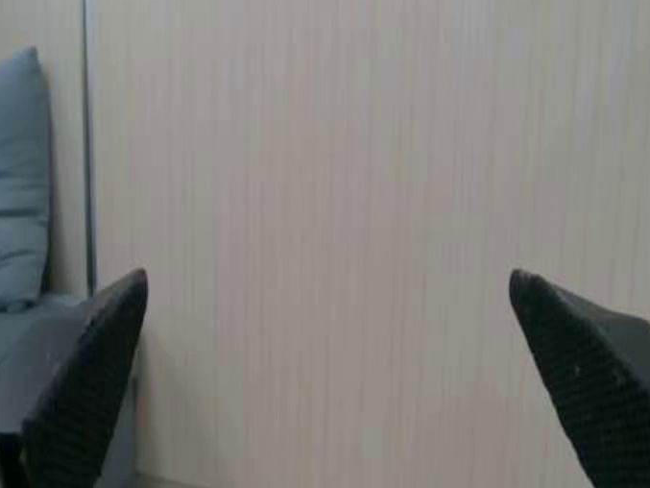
Query: For this image, determine the depth of the surface at (538, 98). Give it in cm. Format: JSON
Result: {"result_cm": 70.0}
Query: Let me know the depth of the surface at (31, 283). Give it in cm. Format: JSON
Result: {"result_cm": 82.7}
Query: please estimate depth for the surface at (300, 395)
Give it in cm. Format: JSON
Result: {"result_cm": 84.7}
Query: So how far away from us is the surface at (398, 405) in this picture, in cm? Format: JSON
Result: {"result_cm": 80.0}
Query: Is the surface at (321, 360) at less than 200 cm from the camera? Format: JSON
Result: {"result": true}
